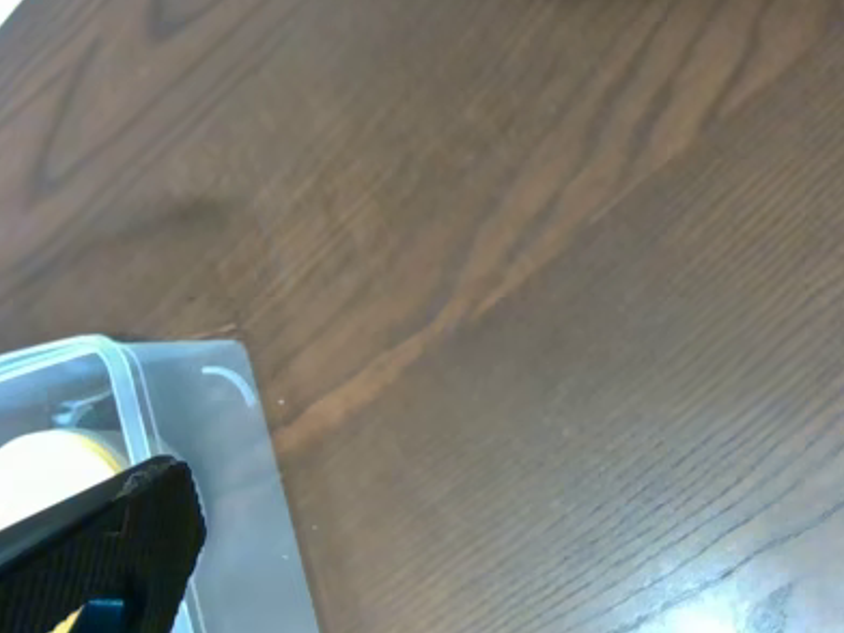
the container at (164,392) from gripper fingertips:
272mm
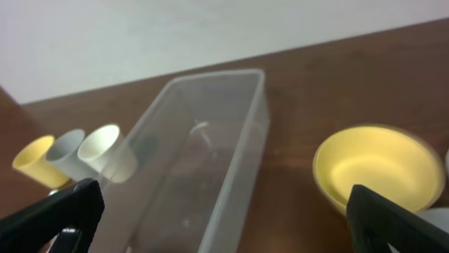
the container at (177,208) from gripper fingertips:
306mm
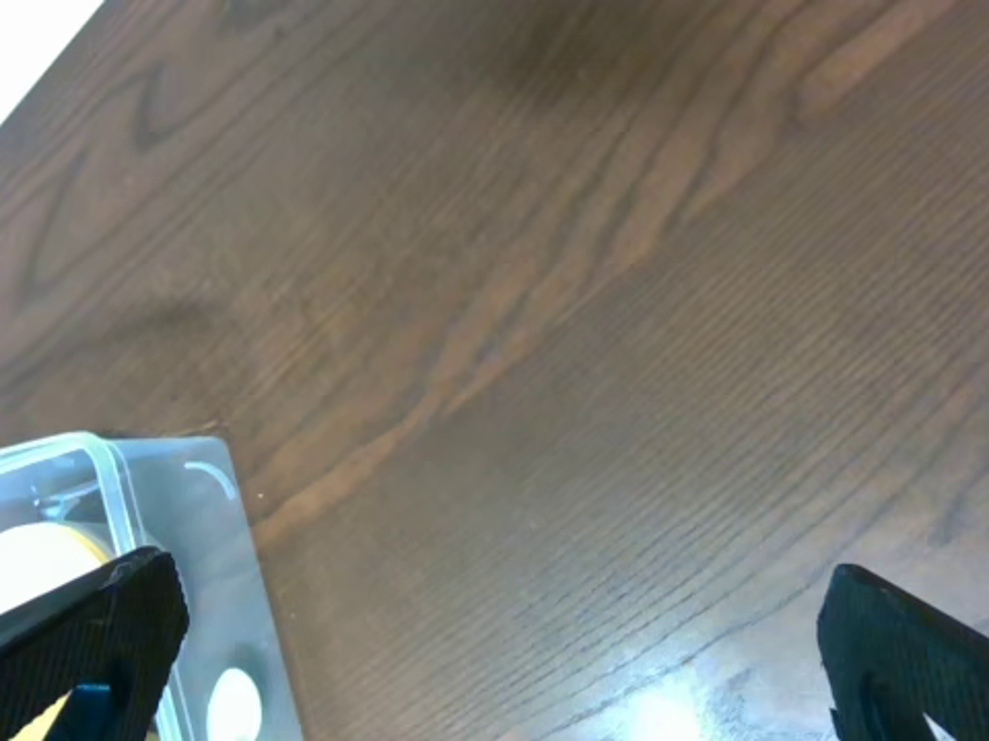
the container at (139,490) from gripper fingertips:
266mm
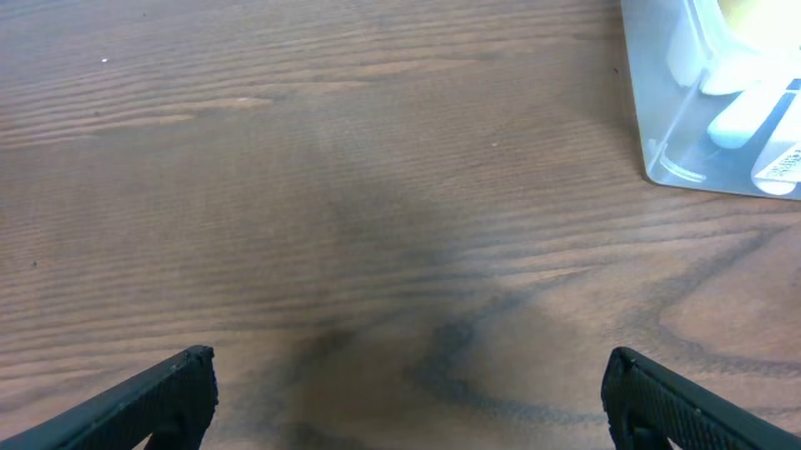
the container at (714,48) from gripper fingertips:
184mm
